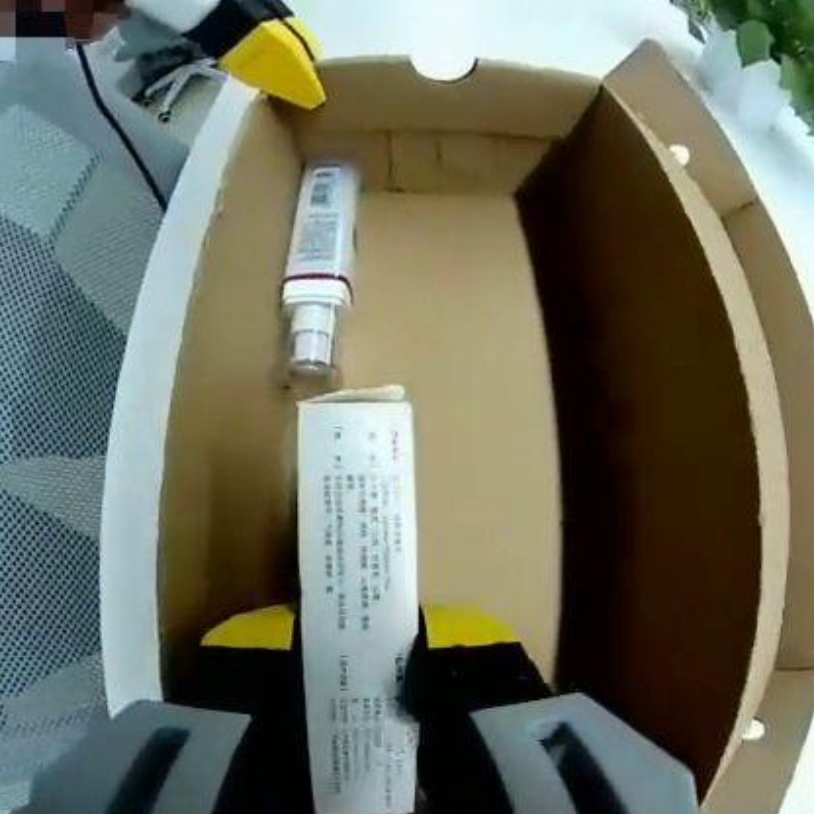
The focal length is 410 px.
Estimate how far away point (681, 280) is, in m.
0.102
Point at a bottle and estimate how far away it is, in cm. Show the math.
Position in the image: (323, 237)
Opposite edges: (285, 268), (352, 273)
Apparent size = √((352 - 285)² + (273 - 268)²) = 67 px
True size ≈ 2.8 cm
Distance from the camera = focal length · true size / apparent size = 410 · 2.8 / 67 = 17.1 cm
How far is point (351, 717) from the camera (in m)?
0.081
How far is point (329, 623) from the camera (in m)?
0.086
